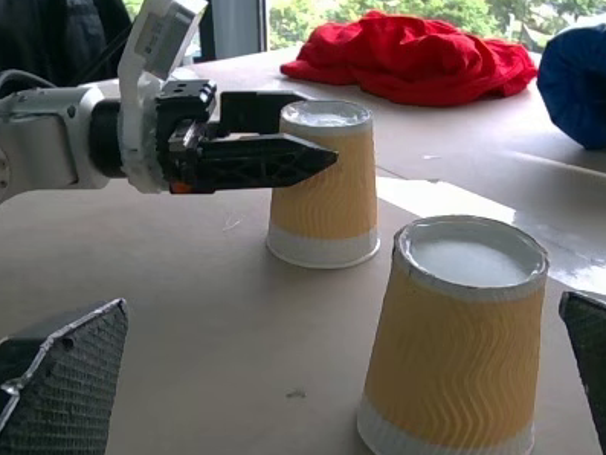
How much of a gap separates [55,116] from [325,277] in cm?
17.3

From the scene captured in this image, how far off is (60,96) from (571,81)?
390 mm

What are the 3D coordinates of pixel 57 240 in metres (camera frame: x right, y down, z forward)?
(-0.160, 0.009, 0.389)

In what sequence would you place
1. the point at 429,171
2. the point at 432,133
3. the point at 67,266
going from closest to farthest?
the point at 67,266 < the point at 429,171 < the point at 432,133

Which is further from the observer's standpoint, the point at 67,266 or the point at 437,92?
the point at 437,92

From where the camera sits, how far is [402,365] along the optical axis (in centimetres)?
22.4

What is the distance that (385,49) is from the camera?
0.656 meters

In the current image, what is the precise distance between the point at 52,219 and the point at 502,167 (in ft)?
1.132

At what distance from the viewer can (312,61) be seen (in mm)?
717

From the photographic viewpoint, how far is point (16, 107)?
333mm

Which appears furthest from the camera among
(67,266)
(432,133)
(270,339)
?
(432,133)

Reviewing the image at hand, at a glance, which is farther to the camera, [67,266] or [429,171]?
[429,171]

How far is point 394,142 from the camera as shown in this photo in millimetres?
541

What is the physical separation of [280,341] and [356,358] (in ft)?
0.129

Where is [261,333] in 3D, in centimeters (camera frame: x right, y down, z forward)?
(-2.1, 5.4, 30.2)

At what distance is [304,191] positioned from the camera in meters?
0.351

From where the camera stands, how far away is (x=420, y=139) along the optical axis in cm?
54.9

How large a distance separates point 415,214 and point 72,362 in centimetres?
35.0

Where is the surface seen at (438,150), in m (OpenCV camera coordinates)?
(0.116, -0.066, 0.523)

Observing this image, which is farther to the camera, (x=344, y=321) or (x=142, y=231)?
(x=142, y=231)

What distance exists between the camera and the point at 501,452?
222 millimetres

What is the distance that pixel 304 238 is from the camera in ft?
1.169

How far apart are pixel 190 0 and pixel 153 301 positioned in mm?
160
